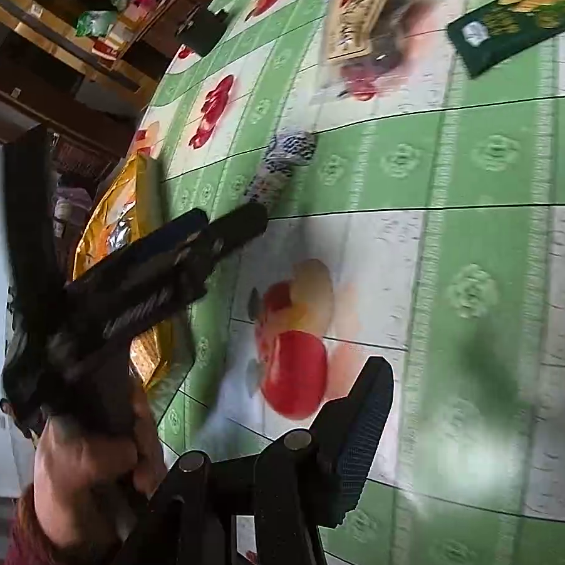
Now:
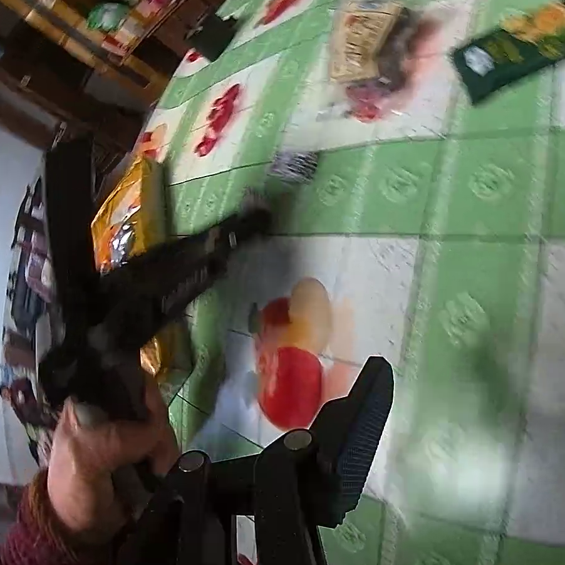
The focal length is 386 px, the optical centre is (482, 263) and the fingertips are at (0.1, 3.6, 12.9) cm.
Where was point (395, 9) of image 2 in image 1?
out of view
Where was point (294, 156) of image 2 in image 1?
[291, 137]
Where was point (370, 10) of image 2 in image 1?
out of view
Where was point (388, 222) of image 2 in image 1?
[390, 197]
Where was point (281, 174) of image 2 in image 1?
[278, 156]
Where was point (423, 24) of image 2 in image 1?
[417, 3]
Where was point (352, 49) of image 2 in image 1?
[347, 28]
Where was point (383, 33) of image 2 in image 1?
[378, 11]
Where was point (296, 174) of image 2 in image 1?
[294, 155]
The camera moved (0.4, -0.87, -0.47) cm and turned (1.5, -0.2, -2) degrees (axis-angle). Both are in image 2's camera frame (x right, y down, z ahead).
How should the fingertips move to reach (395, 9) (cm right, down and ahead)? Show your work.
Same point in image 1: out of view, so can't triangulate
Estimated depth ≈ 20.3 cm
Right of the camera ≈ -5.5 cm
Down from the camera ≈ -16.2 cm
Offset = (right, down, depth) - fingertips = (-5.5, -16.2, 20.3) - (0.1, 3.6, 12.9) = (-5.6, -19.8, 7.4) cm
If I closed now, would that point be between the fingertips? no
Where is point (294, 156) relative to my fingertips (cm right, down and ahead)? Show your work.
Same point in image 1: (291, 137)
Lens distortion: too large to triangulate
Estimated depth ≈ 22.1 cm
Right of the camera ≈ -12.1 cm
Down from the camera ≈ -6.9 cm
Offset = (right, down, depth) - fingertips = (-12.1, -6.9, 22.1) - (0.1, 3.6, 12.9) = (-12.2, -10.5, 9.2) cm
If I closed now, would that point be between the fingertips? no
